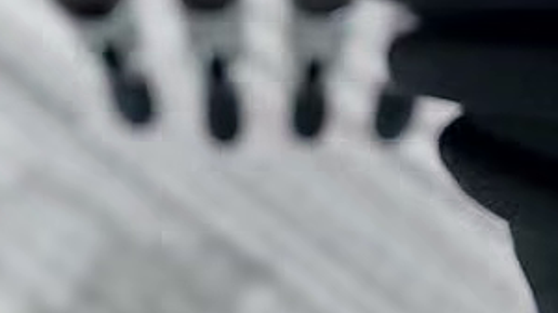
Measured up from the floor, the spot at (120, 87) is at 0.136 m.
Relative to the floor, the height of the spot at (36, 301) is 0.000 m.
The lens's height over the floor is 0.278 m.
